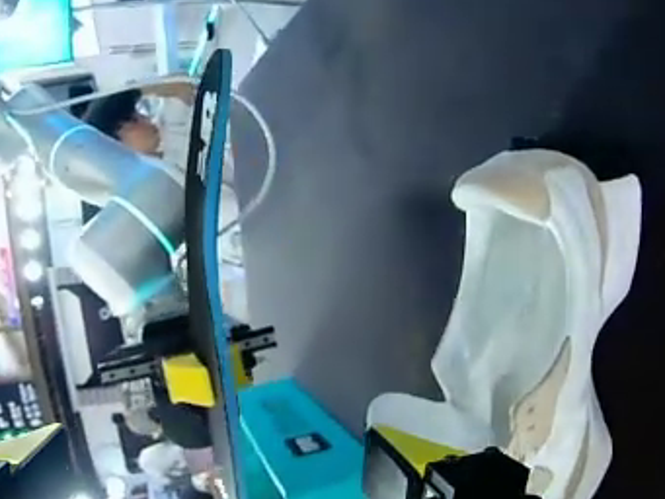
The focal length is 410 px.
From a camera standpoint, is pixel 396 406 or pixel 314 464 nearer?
pixel 396 406

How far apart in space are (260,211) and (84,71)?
15.981 feet

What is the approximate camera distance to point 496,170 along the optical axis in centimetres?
18.9

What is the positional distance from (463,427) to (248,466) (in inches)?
27.30

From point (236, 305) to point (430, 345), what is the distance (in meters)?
2.303

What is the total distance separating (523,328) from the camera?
0.872ft

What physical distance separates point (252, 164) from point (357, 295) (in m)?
0.469

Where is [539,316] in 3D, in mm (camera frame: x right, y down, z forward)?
(144, 41, 254)

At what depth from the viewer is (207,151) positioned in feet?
0.568

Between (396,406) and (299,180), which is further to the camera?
(299,180)

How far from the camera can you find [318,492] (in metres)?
0.443

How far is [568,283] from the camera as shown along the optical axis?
17.7cm

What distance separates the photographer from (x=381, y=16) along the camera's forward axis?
1.320 feet

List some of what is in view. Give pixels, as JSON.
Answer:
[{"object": "insole", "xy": [217, 248]}]

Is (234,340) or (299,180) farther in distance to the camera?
(299,180)

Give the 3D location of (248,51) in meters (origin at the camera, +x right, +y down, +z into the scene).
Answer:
(-0.578, -1.582, 2.974)

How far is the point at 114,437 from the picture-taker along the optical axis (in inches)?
227.16

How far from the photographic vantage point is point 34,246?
5.285 m
